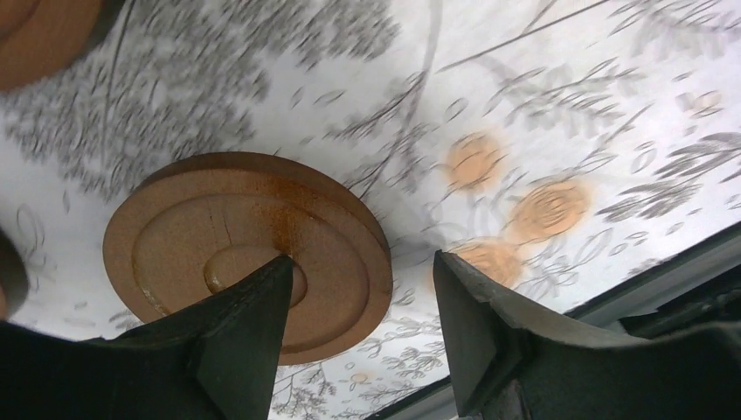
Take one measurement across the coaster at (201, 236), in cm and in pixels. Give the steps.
Actual size ≈ 10.3 cm
Opposite edges: (117, 209), (391, 297)
Size in pixels = sqrt((391 - 117)^2 + (297 - 209)^2) = 288 px
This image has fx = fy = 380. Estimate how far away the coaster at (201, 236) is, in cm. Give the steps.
Depth = focal length * actual size / size in pixels = 380 * 10.3 / 288 = 13.6 cm
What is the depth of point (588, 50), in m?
0.106
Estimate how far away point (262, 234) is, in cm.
13.2
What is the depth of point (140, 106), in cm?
11.4
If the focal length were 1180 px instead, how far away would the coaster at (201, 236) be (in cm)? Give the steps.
Depth = focal length * actual size / size in pixels = 1180 * 10.3 / 288 = 42.2 cm
